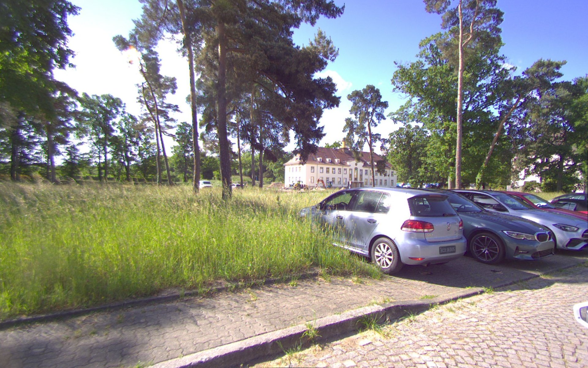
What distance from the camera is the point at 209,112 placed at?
9084 mm

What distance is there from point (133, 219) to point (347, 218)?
393cm

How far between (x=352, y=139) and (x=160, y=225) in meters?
61.1

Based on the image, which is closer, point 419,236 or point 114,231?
point 114,231

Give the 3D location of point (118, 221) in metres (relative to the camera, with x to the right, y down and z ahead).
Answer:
(-2.62, 0.50, 4.44)

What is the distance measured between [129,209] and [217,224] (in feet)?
4.64

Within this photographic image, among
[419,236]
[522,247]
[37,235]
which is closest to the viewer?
[37,235]

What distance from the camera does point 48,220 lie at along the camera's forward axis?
156 inches

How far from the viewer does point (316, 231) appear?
565 centimetres

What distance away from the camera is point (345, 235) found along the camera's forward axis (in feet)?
18.0

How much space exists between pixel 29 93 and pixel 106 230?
15544 millimetres

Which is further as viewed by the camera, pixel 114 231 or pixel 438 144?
pixel 438 144

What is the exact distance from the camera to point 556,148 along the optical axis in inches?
2012

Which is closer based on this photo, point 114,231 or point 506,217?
point 114,231

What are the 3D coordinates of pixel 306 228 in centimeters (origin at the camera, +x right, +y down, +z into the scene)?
(19, 75, 564)

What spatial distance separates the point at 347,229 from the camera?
551 centimetres

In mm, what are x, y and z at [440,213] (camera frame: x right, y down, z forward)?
(2466, 444, 5163)

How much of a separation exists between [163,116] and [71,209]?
5256 cm

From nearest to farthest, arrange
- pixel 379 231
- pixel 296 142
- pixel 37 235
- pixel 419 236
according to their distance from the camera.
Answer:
1. pixel 37 235
2. pixel 419 236
3. pixel 379 231
4. pixel 296 142

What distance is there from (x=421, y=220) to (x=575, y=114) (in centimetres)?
6416

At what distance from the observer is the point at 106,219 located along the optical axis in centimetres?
406

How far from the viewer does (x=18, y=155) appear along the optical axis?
225 ft

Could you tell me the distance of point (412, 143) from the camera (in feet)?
251
